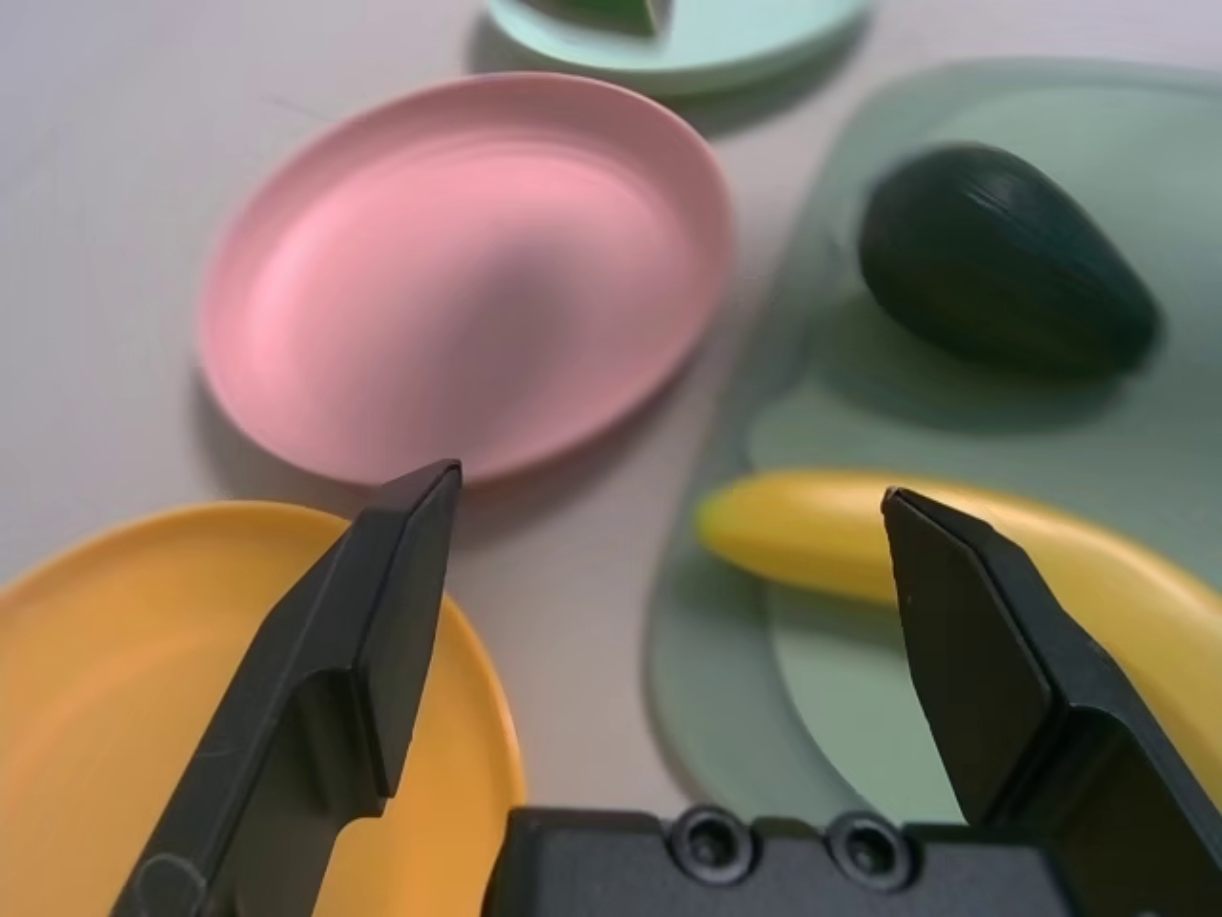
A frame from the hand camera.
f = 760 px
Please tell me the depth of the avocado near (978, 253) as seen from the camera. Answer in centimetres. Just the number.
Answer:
20.1
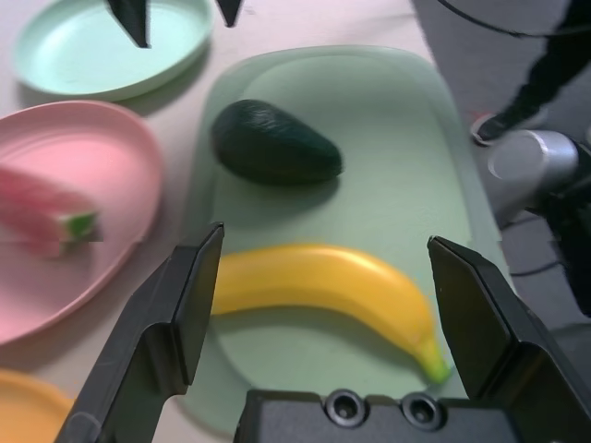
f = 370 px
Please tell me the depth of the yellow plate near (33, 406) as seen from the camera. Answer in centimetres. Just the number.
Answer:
18.7
